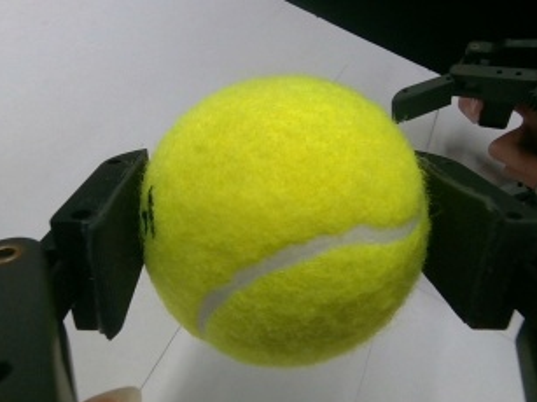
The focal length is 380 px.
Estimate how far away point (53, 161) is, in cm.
21.9
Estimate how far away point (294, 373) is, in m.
0.18
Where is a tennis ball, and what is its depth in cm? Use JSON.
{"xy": [285, 222], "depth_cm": 5.7}
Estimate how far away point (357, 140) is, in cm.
6.3
